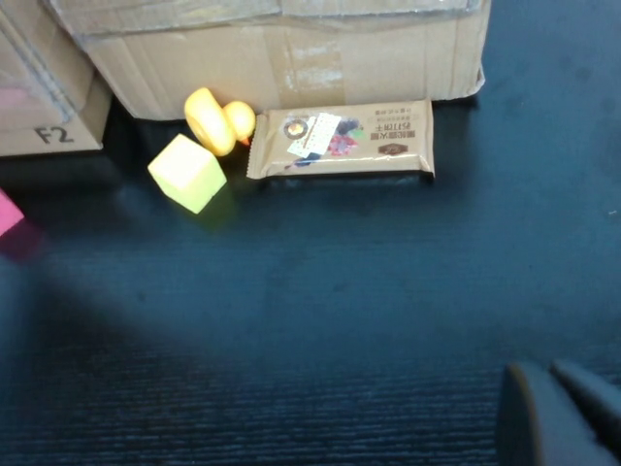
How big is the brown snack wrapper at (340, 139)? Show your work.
Real span: about 13.3 cm
Edges: (252, 142), (432, 137)
Span in pixels = sqrt((432 - 252)^2 + (142 - 137)^2) = 180 px
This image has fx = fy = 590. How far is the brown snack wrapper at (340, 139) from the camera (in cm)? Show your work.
Depth = focal length * real span / span in pixels = 590 * 13.3 / 180 = 43.6 cm
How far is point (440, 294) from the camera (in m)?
0.383
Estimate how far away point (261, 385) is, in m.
0.370
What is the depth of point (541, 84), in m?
0.457
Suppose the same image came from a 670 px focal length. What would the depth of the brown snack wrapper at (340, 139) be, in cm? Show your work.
Depth = focal length * real span / span in pixels = 670 * 13.3 / 180 = 49.5 cm
